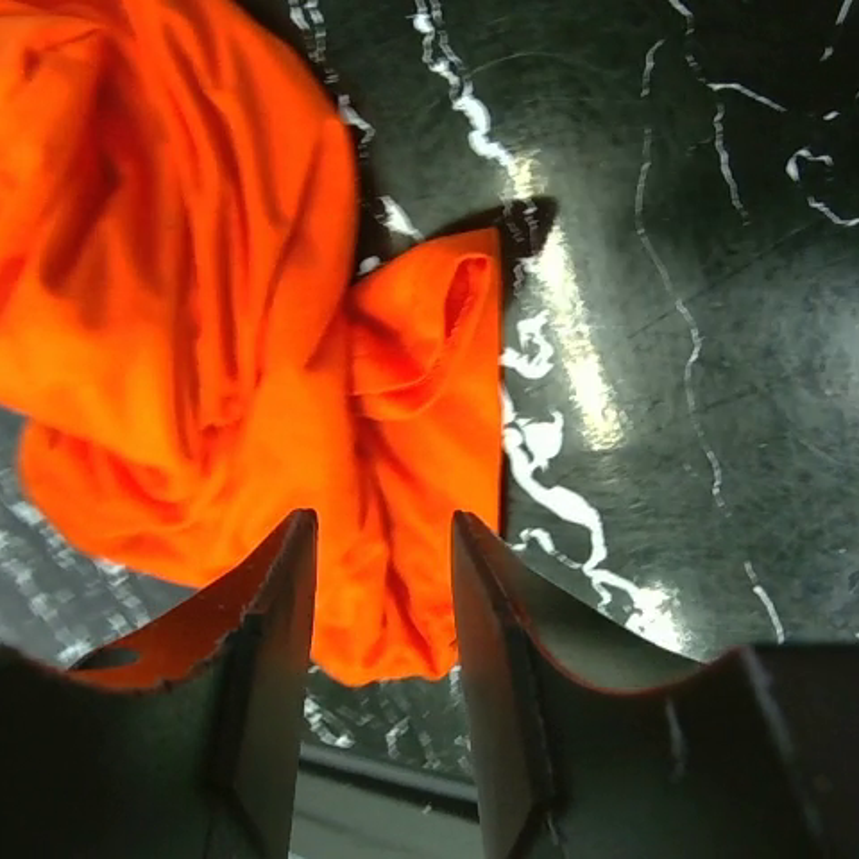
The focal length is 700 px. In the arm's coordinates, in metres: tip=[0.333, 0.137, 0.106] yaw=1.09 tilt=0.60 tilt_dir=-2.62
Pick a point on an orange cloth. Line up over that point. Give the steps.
Orange cloth: pixel (135, 169)
Going straight down, the gripper lands at: (540, 354)
Error right in the image ≈ -0.125 m
Error up in the image ≈ 0.051 m
Image right, in the arm's axes = (cos(yaw), sin(yaw)) = (cos(1.09), sin(1.09)) = (0.462, 0.887)
Image up, in the arm's axes = (-sin(yaw), cos(yaw)) = (-0.887, 0.462)
Move = error right × image right + error up × image up = -0.125 × (0.462, 0.887) + 0.051 × (-0.887, 0.462) = (-0.103, -0.087) m
New position = tip + move = (0.333, 0.137) + (-0.103, -0.087) = (0.230, 0.050) m
Length of the move = √((-0.103)² + (-0.087)²) = 0.135 m
Lined up already (within 0.02 m)? 0.135 ≥ 0.02, so no
